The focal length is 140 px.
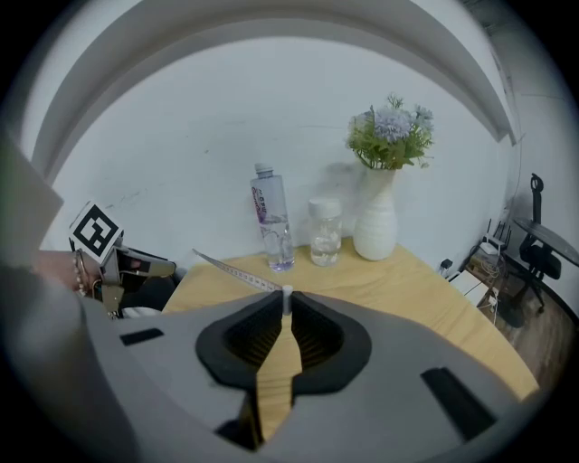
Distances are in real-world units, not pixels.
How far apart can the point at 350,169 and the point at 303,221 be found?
0.186m

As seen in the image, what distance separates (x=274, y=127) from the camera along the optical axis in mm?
269

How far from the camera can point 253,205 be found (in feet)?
1.086

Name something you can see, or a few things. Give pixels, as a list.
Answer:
- tape (231, 268)

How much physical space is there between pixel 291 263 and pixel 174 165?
0.385 metres

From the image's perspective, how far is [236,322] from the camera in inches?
2.39

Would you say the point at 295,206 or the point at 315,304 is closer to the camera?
the point at 315,304

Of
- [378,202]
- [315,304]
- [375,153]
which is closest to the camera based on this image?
[315,304]

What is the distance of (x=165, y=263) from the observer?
18.7cm

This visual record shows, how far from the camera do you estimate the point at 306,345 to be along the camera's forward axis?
8.2 cm

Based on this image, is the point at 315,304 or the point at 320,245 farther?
the point at 320,245

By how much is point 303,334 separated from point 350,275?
211 millimetres

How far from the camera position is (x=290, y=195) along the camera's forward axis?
0.333m

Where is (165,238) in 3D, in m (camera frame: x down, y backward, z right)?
(0.030, -0.329, -0.379)

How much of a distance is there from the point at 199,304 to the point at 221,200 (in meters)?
0.243

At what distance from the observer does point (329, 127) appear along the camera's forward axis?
0.280m

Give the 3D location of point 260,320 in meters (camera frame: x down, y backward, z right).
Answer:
(0.059, -0.076, -0.019)

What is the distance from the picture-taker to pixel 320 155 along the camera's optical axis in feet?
0.996
